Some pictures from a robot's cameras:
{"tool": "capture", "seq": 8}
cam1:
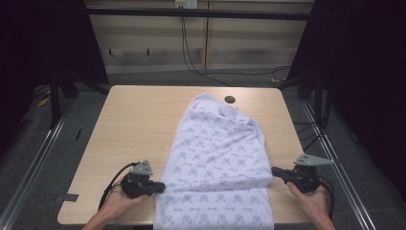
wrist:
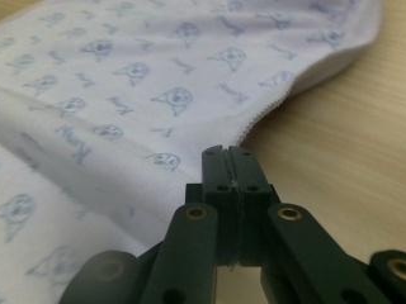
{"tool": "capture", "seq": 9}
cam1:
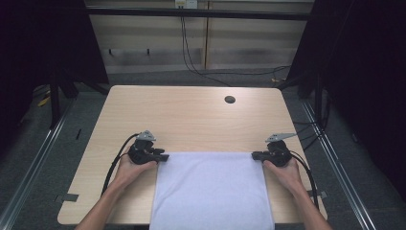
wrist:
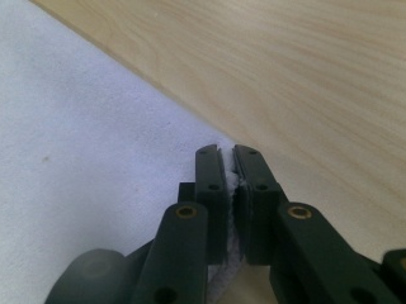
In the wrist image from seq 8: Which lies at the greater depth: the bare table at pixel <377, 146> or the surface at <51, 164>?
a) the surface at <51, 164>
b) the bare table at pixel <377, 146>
a)
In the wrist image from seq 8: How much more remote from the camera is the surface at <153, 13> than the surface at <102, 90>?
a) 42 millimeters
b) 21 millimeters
a)
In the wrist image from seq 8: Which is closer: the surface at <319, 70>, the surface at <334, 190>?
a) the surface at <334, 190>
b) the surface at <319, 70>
a)
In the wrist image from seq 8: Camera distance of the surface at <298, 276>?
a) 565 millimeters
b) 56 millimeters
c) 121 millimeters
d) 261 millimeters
b)
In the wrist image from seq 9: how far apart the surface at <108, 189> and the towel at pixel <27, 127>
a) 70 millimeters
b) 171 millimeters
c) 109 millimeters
a)
